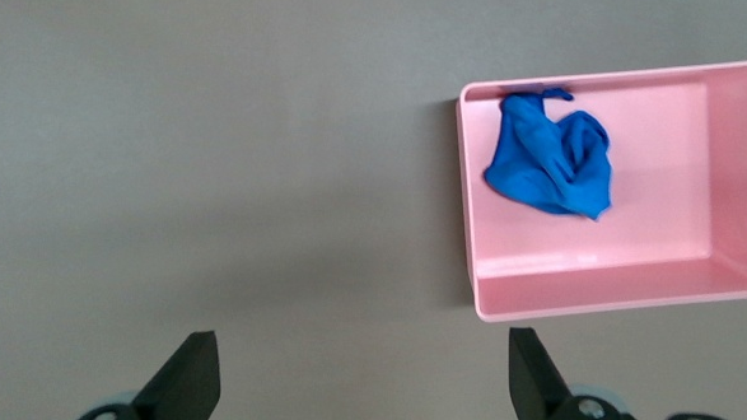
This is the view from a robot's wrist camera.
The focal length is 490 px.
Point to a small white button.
No small white button in this image
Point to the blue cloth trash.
(x=552, y=158)
